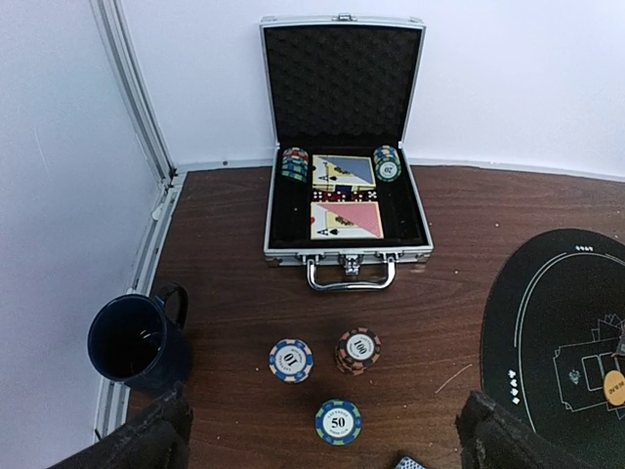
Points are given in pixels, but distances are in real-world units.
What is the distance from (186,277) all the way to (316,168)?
0.794 feet

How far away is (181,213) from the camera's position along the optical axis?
46.9 centimetres

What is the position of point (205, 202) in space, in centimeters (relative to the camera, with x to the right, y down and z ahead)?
(-17.7, -6.3, 48.1)

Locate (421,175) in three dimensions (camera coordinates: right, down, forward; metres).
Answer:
(0.166, -0.113, 0.518)

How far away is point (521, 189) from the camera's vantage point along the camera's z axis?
50.4cm

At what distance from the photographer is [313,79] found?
406mm

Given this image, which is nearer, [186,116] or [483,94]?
[483,94]

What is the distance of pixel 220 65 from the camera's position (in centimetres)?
41.6

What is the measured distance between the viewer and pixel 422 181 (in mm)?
508

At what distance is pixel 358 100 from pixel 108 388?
525 mm

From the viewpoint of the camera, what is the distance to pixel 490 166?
0.537 metres

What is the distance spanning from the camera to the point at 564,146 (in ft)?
1.639

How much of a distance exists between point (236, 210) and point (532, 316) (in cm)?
43.6

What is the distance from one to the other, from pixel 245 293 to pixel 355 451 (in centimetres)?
22.0

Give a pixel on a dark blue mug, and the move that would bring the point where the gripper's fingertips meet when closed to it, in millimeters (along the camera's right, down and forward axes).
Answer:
(137, 342), offset (-211, 59, 231)

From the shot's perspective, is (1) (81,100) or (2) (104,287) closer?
(1) (81,100)

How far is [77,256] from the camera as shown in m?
0.331

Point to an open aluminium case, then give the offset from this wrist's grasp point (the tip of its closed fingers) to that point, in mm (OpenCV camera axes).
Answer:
[344, 200], offset (31, -112, 355)

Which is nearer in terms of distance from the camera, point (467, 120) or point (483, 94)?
point (483, 94)
